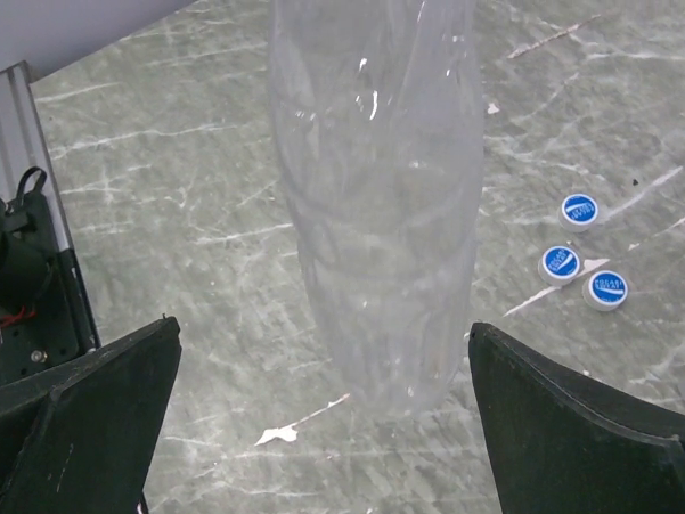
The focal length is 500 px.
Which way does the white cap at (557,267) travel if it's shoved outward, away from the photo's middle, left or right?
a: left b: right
b
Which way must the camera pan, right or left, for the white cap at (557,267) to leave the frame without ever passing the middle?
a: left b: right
a
